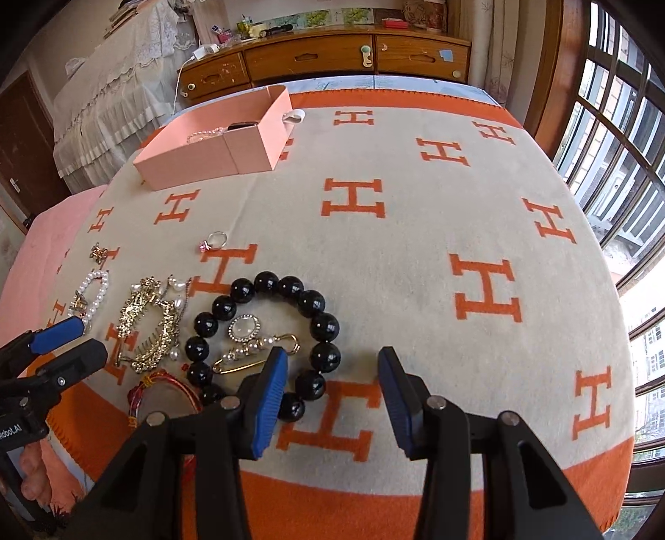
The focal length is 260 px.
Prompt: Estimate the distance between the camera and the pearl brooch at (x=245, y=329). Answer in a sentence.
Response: The pearl brooch at (x=245, y=329) sits 5.6 in from the camera.

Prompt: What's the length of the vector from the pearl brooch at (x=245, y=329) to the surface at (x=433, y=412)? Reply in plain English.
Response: Straight-line distance, the pearl brooch at (x=245, y=329) to the surface at (x=433, y=412): 4.3 in.

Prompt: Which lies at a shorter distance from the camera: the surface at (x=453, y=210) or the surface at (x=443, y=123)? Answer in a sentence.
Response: In the depth comparison of the surface at (x=453, y=210) and the surface at (x=443, y=123), the closer one is the surface at (x=453, y=210).

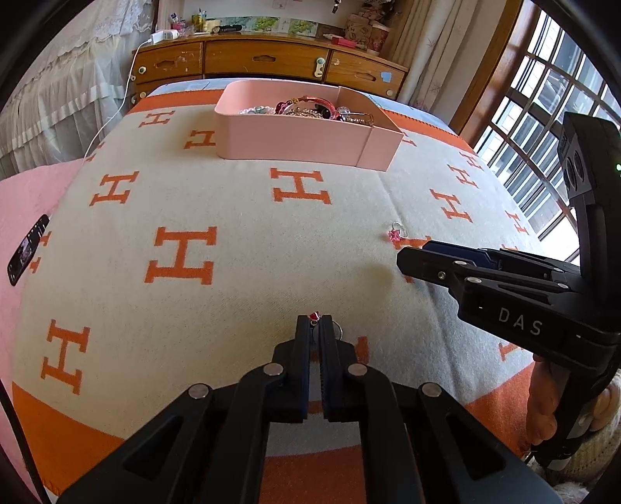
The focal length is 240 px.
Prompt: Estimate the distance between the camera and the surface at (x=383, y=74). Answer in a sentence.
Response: The surface at (x=383, y=74) sits 28.6 in from the camera.

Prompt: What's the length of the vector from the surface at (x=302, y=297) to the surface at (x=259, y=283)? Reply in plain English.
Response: Straight-line distance, the surface at (x=302, y=297) to the surface at (x=259, y=283): 1.0 in.

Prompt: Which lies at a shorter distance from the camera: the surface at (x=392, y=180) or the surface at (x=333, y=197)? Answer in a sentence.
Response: In the depth comparison of the surface at (x=392, y=180) and the surface at (x=333, y=197), the closer one is the surface at (x=333, y=197).

